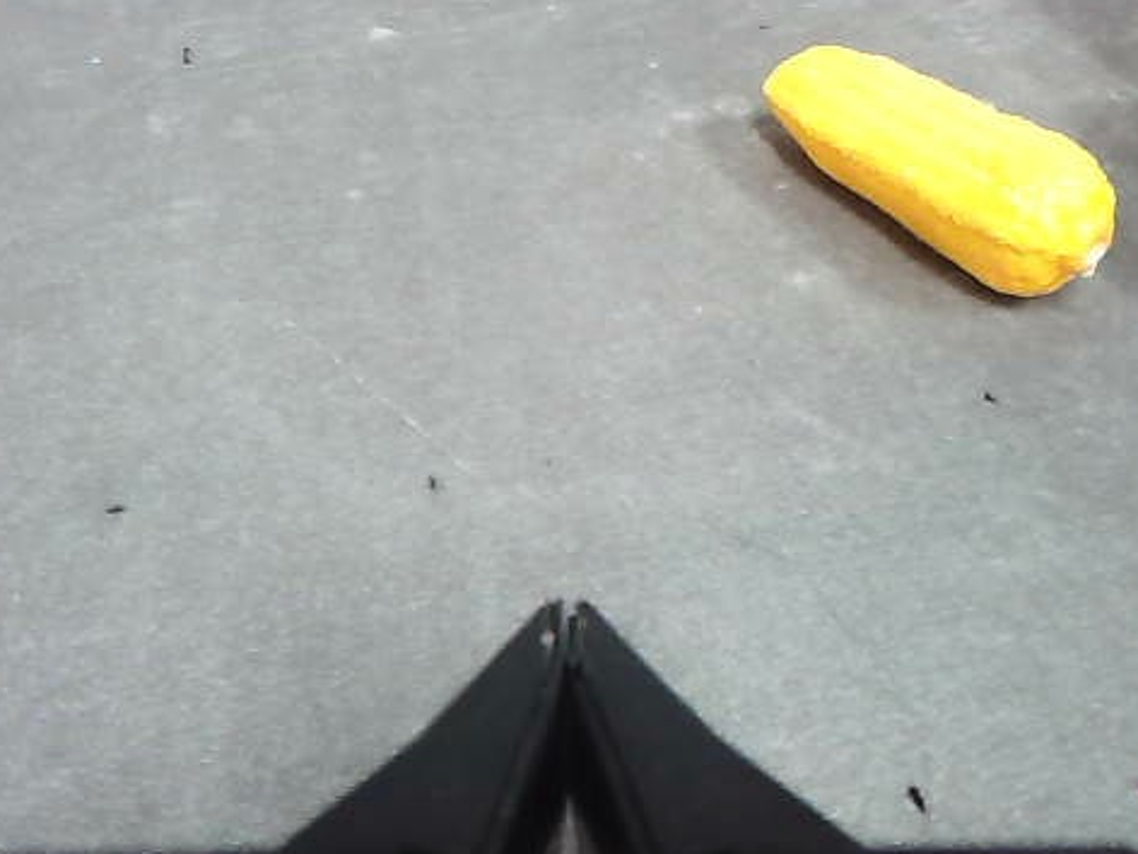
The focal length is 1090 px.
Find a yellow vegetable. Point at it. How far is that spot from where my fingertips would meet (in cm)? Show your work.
Where the fingertips would meet: pixel (564, 639), depth ≈ 13.3 cm
Yellow vegetable: pixel (984, 182), depth ≈ 30.4 cm
Ahead = object depth − fingertip depth = 30.4 − 13.3 = 17.1 cm
Right of the fingertips ≈ 11.6 cm
Down from the fingertips ≈ -9.2 cm
Distance = √(ahead² + right² + down²) = √(17.1² + 11.6² + (-9.2)²) = 22.6 cm
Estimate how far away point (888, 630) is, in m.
0.231
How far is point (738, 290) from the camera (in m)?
0.321
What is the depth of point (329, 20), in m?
0.454
